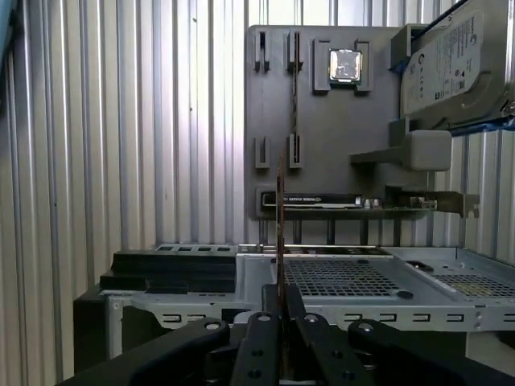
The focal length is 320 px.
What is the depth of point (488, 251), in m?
0.376
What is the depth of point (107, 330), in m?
0.197
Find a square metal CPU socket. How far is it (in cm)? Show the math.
Location: (344, 60)
Edges: (345, 49), (345, 84)
Apparent size = 84 - 49 = 35 px
Physical size: about 3.6 cm
Depth = focal length * physical size / apparent size = 320 * 3.6 / 35 = 32.9 cm
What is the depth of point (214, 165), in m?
0.357
